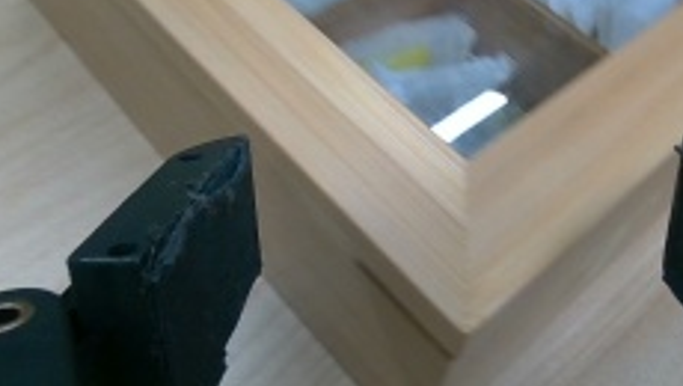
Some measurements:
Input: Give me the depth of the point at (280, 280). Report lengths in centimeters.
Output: around 18.3 cm
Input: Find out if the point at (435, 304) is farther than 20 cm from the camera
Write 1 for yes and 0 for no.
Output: 0
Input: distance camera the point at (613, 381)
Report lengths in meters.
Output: around 0.178 m
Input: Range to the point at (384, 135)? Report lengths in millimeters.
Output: around 119 mm
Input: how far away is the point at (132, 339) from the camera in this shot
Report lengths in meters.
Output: around 0.076 m
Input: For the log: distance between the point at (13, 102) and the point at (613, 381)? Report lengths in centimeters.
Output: around 21.8 cm
